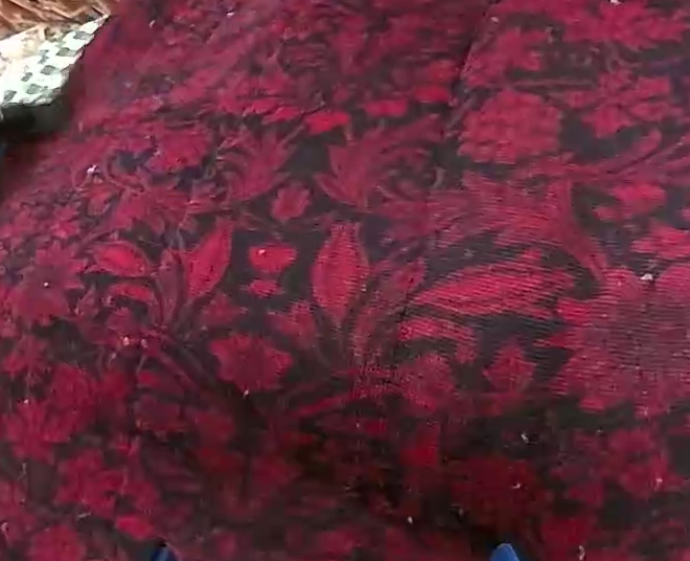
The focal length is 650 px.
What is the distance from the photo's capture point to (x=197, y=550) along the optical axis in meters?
0.13

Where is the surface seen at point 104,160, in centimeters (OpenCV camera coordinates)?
(-8.1, -4.3, 20.7)

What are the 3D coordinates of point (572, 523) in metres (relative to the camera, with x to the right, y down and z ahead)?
(0.042, 0.043, 0.105)

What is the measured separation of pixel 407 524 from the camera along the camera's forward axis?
0.398 feet

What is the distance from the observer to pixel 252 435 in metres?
0.14

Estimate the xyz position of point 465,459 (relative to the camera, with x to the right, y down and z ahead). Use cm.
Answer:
(2.3, 3.3, 11.7)

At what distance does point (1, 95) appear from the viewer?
2.366ft

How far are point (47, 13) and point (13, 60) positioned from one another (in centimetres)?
13.9

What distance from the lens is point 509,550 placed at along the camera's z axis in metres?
0.10

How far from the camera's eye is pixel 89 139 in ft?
0.73

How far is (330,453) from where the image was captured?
131 millimetres

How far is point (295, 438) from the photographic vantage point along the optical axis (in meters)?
0.14

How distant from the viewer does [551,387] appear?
0.11 meters
